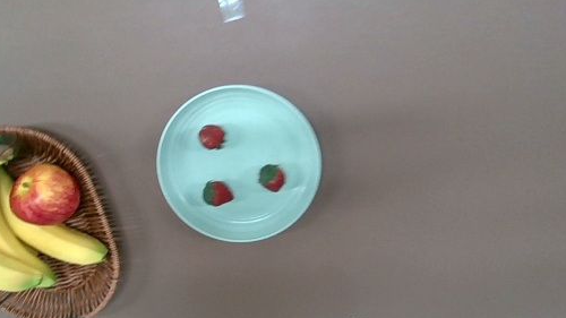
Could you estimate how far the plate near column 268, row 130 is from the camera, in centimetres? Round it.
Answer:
54 centimetres.
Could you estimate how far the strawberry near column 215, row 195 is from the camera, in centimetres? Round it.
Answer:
54 centimetres.
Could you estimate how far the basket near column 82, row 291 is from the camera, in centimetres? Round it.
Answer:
60 centimetres.
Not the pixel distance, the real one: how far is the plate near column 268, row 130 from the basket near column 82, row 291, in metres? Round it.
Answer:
0.34 metres.
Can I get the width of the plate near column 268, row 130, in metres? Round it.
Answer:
0.20 metres.
